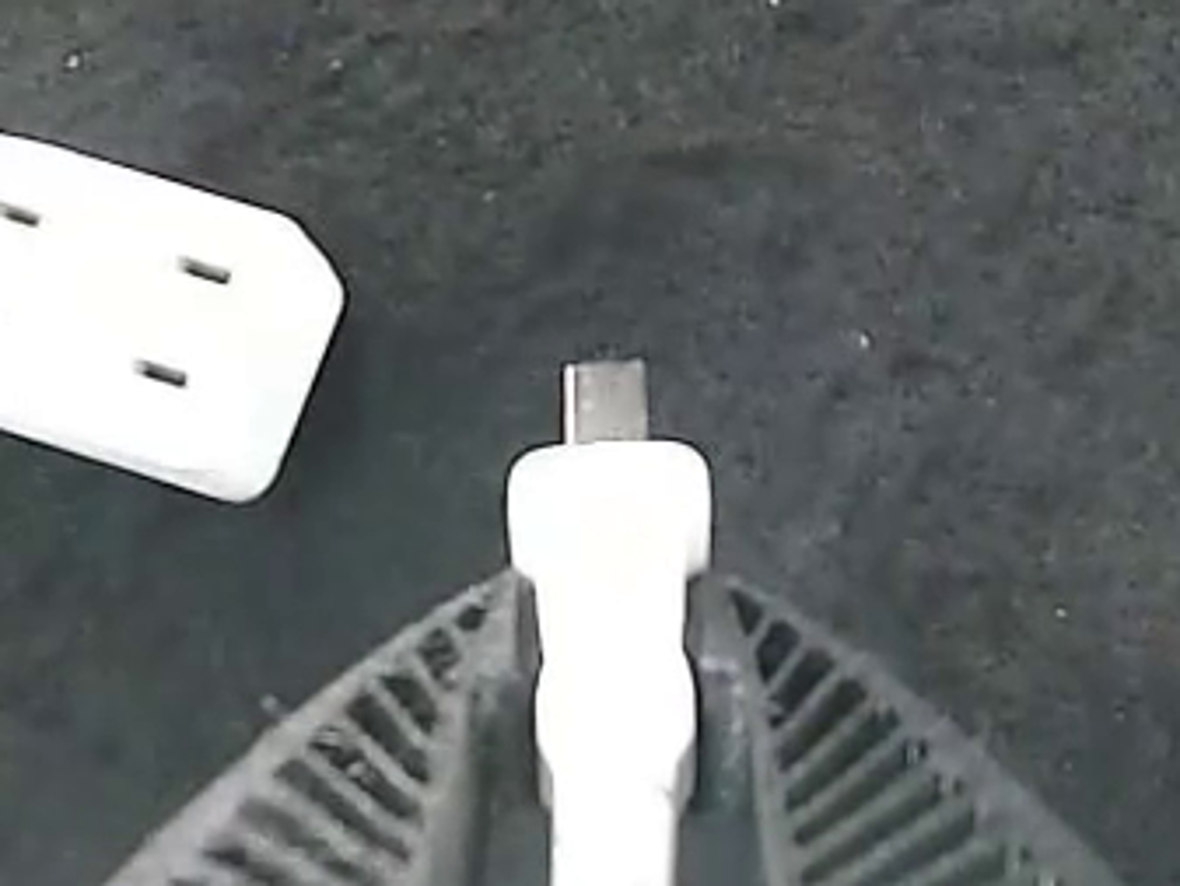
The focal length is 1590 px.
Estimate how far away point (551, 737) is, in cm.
11.8
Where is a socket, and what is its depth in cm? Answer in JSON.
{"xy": [68, 306], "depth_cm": 17.0}
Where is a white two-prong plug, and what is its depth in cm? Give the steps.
Location: (607, 656)
Opposite edges: (537, 744), (695, 744)
Size in pixels = 695 - 537 = 158 px
Actual size ≈ 1.2 cm
Distance = focal length × actual size / size in pixels = 1590 × 1.2 / 158 = 12.1 cm
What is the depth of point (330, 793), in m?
0.101
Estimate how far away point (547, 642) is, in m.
0.123
